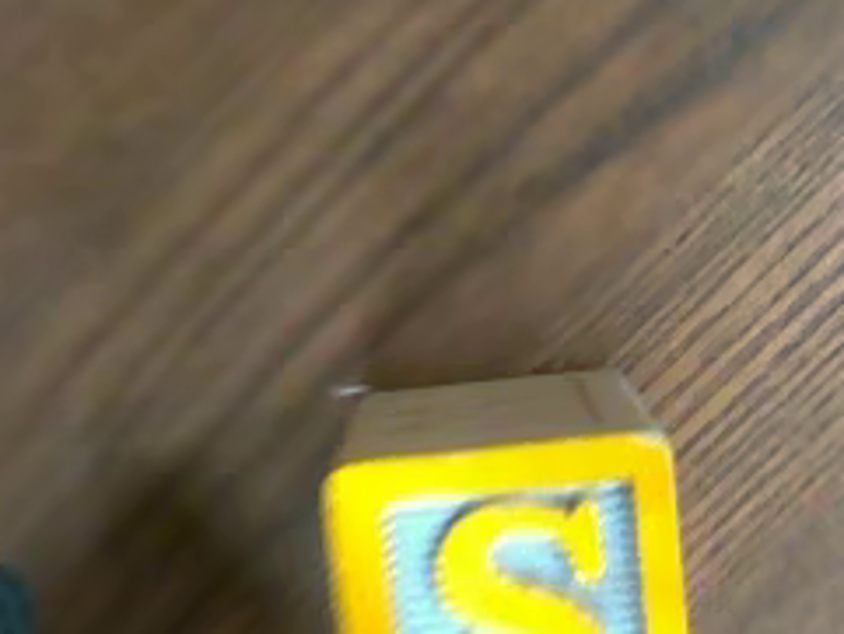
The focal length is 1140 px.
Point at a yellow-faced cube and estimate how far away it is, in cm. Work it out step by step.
Location: (502, 499)
Edges: (338, 601), (679, 567)
Size in the image = √((679 - 338)² + (601 - 567)²) = 343 px
Real size ≈ 3.0 cm
Distance = focal length × real size / size in the image = 1140 × 3.0 / 343 = 10.0 cm
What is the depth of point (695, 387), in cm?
13.1
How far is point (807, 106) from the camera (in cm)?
13.0
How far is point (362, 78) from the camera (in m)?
0.129
